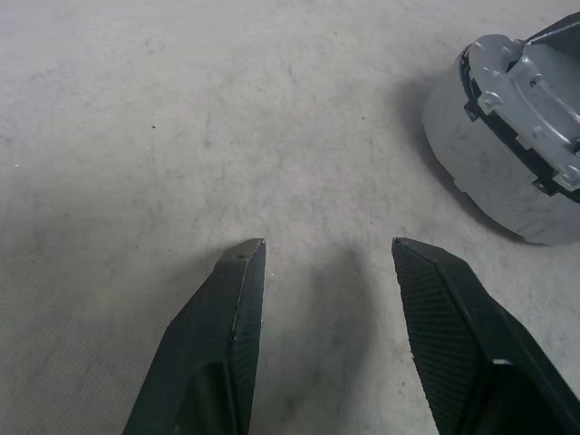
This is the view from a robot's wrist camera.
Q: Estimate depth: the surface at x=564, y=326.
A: Looks like 129 mm.
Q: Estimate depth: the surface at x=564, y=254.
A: Looks like 149 mm.
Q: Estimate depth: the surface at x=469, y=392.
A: Looks like 62 mm.
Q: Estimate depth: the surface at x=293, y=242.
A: Looks like 115 mm.
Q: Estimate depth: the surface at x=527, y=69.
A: Looks like 125 mm.
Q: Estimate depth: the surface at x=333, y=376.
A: Looks like 95 mm.
